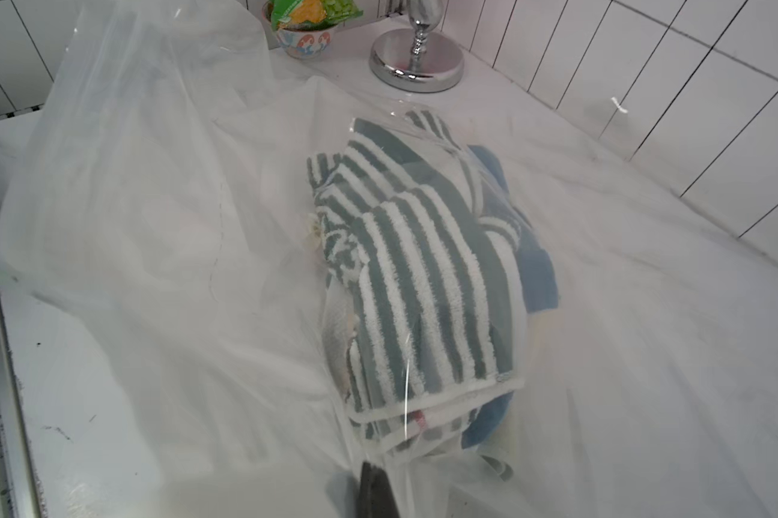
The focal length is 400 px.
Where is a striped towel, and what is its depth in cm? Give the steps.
Location: (417, 242)
Endpoints: (348, 293), (516, 268)
Size in pixels = sqrt((516 - 348)**2 + (293 - 268)**2) = 170 px
Real size ~ 11.3 cm
Distance = focal length * real size / size in pixels = 400 * 11.3 / 170 = 26.6 cm
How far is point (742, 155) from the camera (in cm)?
46.0
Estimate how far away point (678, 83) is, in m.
0.493
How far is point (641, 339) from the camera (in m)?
0.399
